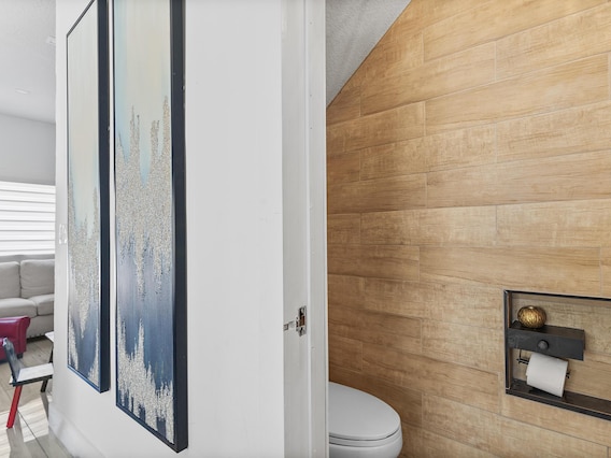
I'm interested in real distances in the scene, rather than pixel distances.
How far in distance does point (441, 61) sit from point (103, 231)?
5.38 feet

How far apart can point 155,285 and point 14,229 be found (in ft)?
14.7

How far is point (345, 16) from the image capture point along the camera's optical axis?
167cm

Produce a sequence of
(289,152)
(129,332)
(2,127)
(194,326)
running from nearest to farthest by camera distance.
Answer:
(289,152) < (194,326) < (129,332) < (2,127)

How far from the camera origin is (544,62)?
138 centimetres

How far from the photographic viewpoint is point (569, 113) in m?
1.32

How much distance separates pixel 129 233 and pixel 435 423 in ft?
5.02

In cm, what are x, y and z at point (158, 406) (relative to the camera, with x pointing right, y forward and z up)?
(-44, 108, -53)

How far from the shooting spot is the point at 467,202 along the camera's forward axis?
1561 millimetres

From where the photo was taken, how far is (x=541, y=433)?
4.47 feet

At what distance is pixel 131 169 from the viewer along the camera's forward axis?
4.13 ft

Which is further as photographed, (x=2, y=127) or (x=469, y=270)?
(x=2, y=127)

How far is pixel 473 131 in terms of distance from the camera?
155cm

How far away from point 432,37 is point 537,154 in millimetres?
737

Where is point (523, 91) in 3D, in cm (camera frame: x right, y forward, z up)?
(88, 142, 55)

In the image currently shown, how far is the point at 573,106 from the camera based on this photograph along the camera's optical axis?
131 cm

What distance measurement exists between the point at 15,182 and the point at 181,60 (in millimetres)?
4534

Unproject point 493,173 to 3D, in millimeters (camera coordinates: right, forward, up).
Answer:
(796, 1494, 234)

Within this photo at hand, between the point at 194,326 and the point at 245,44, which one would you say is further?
the point at 194,326

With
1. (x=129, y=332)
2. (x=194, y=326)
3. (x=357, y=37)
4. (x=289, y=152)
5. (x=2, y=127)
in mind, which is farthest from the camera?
(x=2, y=127)

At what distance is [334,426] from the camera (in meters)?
1.32

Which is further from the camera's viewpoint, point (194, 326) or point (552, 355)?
point (552, 355)

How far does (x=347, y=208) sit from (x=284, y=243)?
1.30 metres
